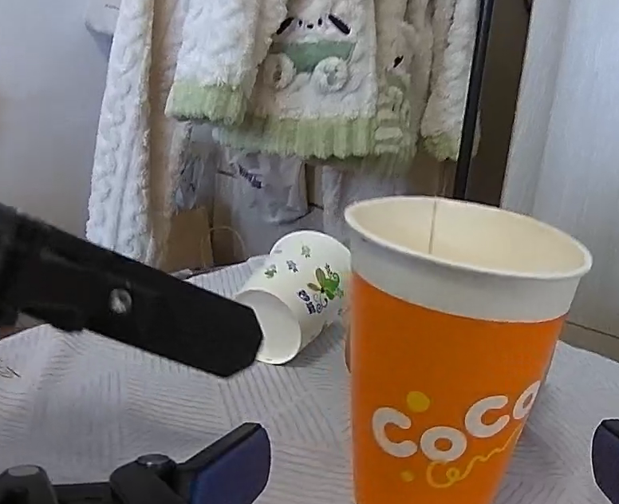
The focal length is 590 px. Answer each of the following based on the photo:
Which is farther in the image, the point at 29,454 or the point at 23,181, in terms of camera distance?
the point at 23,181

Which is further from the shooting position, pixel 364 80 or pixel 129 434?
pixel 364 80

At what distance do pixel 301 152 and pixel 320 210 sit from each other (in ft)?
2.092

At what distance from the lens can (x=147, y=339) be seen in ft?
0.414

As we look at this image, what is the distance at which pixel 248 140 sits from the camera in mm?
811

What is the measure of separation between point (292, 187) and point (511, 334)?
3.970ft

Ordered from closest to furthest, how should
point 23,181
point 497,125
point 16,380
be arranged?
point 16,380, point 497,125, point 23,181

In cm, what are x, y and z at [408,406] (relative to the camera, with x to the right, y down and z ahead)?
(3.3, 5.2, 19.5)

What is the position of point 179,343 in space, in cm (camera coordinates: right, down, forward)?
(-2.9, 2.0, 12.9)

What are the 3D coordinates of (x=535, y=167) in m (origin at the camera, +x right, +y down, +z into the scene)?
(0.365, -0.143, 0.917)

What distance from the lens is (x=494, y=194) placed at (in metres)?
1.134

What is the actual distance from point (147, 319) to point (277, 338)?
24.2 cm

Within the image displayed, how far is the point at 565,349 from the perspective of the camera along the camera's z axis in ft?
1.356

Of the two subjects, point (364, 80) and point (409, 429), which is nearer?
point (409, 429)

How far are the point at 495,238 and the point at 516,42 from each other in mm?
1053

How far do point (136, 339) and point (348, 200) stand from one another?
996mm

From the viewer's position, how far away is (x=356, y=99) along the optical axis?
2.532 ft

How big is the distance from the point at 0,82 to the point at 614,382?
137.6 cm

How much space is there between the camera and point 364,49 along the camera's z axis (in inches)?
29.85

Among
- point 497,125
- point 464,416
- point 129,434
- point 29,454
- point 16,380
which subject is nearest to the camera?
point 464,416

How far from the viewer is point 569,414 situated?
0.327 metres

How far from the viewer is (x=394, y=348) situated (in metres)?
0.192

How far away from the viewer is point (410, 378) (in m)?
0.191
